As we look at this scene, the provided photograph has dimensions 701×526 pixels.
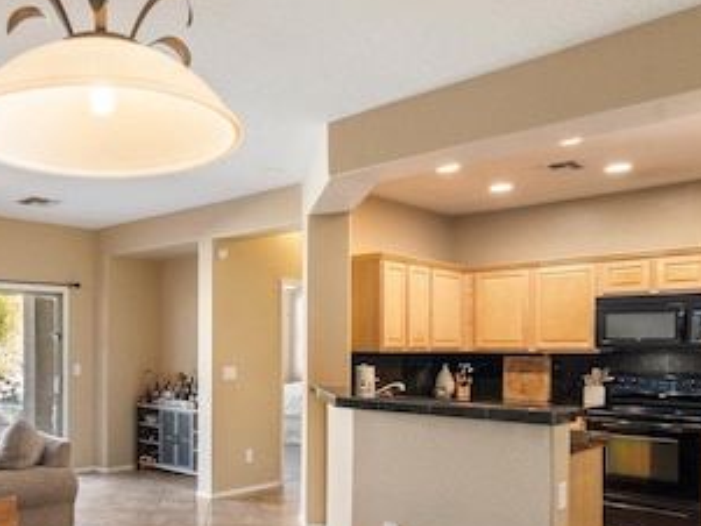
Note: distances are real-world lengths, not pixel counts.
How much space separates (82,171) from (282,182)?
4194mm

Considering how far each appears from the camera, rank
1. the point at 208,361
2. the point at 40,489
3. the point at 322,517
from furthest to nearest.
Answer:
the point at 208,361 → the point at 322,517 → the point at 40,489

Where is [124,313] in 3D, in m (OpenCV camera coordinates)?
(-2.52, 0.55, 7.30)

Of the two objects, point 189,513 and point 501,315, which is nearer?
point 189,513

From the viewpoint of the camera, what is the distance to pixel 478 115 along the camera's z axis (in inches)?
141

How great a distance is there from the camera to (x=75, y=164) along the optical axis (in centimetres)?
144

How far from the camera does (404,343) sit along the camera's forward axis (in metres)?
5.89

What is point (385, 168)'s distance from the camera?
3.99 metres

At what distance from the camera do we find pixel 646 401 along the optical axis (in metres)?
6.12

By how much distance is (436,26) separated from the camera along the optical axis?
3.08 meters

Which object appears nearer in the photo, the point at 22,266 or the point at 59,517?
the point at 59,517

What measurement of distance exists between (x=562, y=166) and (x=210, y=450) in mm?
3611

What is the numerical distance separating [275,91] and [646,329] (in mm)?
3736

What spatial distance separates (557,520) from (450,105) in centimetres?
205

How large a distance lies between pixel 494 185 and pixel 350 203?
61.8 inches

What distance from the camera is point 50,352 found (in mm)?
6888

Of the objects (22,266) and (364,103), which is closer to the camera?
(364,103)

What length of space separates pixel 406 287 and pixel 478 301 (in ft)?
3.34

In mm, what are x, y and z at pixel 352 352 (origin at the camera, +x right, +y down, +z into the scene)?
(-11, 753, 5747)

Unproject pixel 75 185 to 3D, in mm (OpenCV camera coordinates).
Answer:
(-2163, -627, 5162)

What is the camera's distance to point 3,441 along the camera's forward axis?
3.59 meters

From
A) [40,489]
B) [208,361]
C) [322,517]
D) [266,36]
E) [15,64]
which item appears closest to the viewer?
[15,64]

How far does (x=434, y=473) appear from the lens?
12.1 feet
